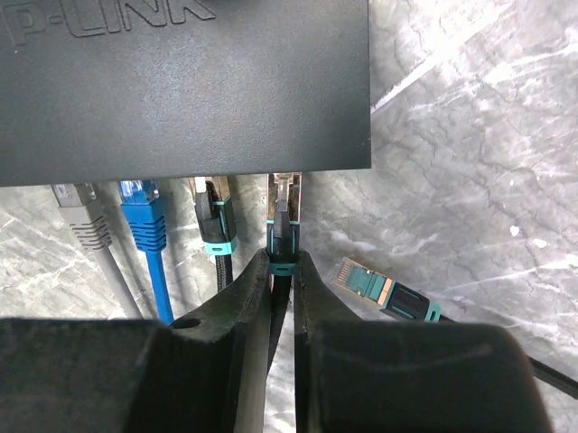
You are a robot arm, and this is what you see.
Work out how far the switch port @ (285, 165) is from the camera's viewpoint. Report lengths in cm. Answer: 10.8 centimetres
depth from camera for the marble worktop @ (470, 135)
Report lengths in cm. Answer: 12.0 centimetres
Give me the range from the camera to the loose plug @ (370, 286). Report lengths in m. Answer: 0.140 metres
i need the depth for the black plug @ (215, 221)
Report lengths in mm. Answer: 133 millimetres
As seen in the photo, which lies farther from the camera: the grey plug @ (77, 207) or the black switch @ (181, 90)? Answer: the grey plug
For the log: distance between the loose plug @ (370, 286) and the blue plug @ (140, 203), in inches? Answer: 3.7 inches
